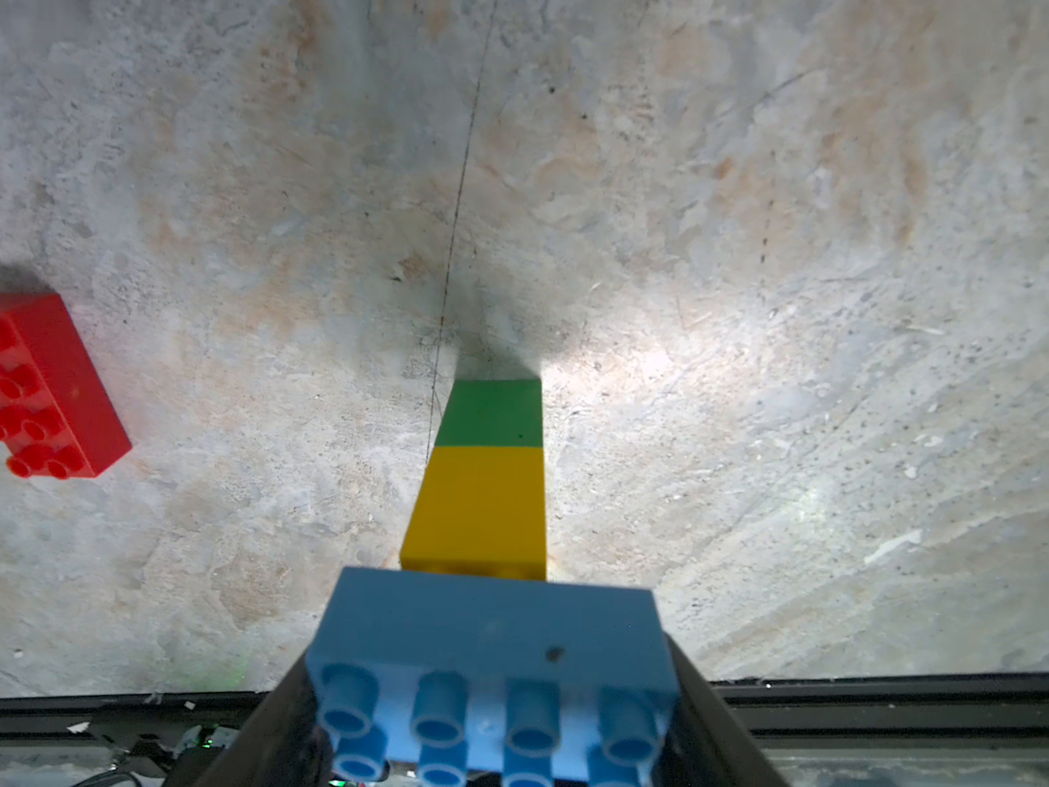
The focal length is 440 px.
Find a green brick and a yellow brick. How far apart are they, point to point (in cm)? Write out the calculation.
Green brick: pixel (495, 408), depth ≈ 14.0 cm
Yellow brick: pixel (478, 520), depth ≈ 10.1 cm
Gap across the image ≈ 2.4 cm
Depth gap = 14.0 - 10.1 = 3.9 cm
Total distance = √(gap across the image² + depth gap²) = √(2.4² + 3.9²) = 4.6 cm
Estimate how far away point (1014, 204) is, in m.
0.118
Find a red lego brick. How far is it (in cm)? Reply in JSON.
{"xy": [10, 340], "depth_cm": 14.6}
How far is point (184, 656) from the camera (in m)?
0.260
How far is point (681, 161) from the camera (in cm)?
12.1
